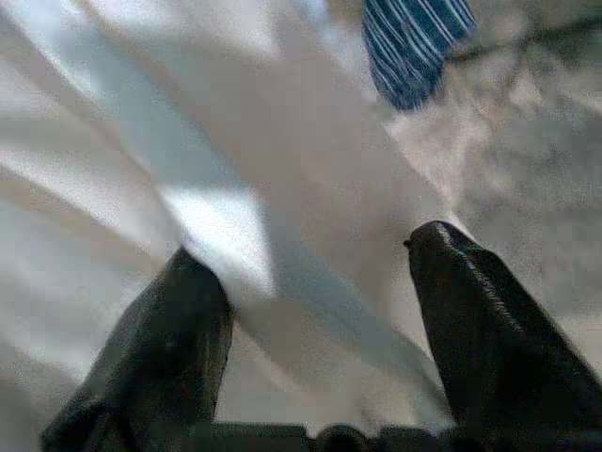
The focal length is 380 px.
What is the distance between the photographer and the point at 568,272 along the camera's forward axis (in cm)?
63.1

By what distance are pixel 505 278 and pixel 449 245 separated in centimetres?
1.5

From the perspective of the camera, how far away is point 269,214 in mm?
75

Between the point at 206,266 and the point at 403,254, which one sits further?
the point at 403,254

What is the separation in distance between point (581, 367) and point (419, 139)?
0.874 meters

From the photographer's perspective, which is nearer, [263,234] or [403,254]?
[263,234]

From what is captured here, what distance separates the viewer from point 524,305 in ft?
0.211

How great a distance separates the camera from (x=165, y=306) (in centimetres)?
6.3

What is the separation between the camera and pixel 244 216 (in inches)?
2.84

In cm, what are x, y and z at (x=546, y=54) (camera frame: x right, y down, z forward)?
(56.2, -38.3, 85.9)

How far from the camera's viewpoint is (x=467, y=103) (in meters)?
0.870

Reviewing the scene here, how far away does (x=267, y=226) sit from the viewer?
0.074 m

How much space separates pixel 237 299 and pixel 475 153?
840 mm

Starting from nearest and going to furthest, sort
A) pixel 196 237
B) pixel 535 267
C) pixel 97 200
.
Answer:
1. pixel 196 237
2. pixel 97 200
3. pixel 535 267

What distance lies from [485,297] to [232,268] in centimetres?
4.5

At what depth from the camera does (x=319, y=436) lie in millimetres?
60

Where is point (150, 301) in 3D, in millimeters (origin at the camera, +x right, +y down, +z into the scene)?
(-25, 14, 64)

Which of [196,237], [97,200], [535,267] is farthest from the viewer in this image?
[535,267]

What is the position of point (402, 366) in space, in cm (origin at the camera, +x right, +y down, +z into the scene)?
(2.1, 3.0, 7.8)

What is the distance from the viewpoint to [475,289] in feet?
0.220

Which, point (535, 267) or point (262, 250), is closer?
point (262, 250)

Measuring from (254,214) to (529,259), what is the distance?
725mm
